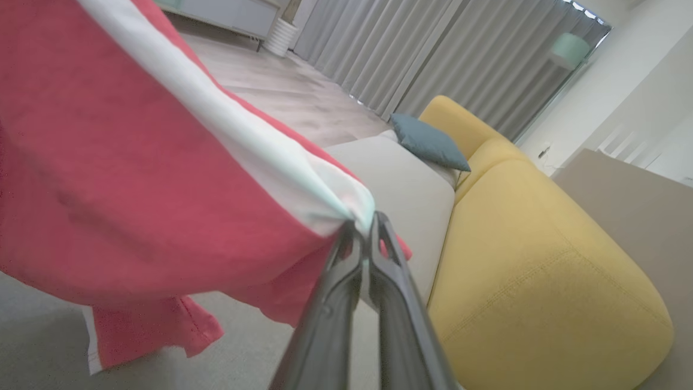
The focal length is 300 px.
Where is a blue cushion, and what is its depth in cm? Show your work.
Pixel: (428, 142)
Opposite edges: (388, 121), (470, 167)
Span in the image = √((470 - 388)² + (167 - 121)²) = 94 px
Actual span ≈ 59.2 cm
Distance = focal length × actual span / span in the image = 300 × 59.2 / 94 = 188.9 cm
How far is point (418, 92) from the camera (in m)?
3.67
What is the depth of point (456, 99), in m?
3.54
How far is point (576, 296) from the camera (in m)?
0.48
